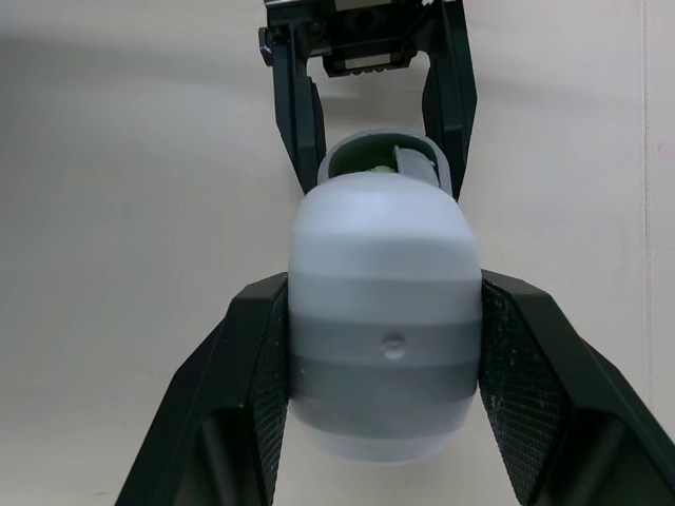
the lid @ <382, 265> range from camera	76 mm
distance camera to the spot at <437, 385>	81 mm
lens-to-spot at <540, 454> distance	63 mm
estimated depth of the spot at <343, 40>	161 mm
